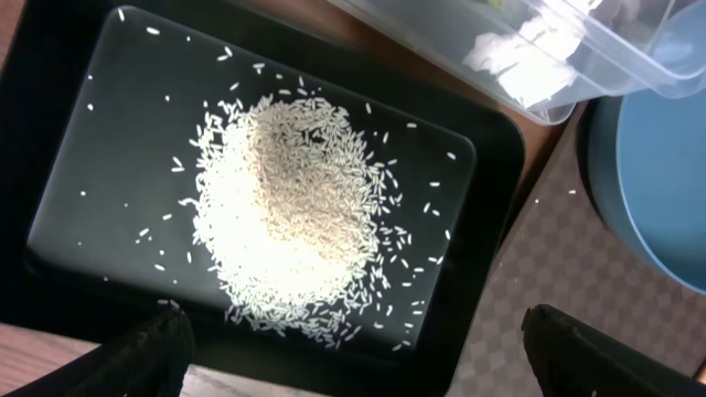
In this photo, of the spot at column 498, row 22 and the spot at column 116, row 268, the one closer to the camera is the spot at column 498, row 22.
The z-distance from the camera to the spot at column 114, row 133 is 20.9 cm.
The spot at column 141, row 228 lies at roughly 21.4 cm from the camera.
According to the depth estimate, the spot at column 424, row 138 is 24.5 cm from the camera.
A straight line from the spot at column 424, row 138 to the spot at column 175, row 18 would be 17.0 cm long.
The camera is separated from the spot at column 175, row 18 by 20.9 cm.
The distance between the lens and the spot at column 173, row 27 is 21.2 cm.
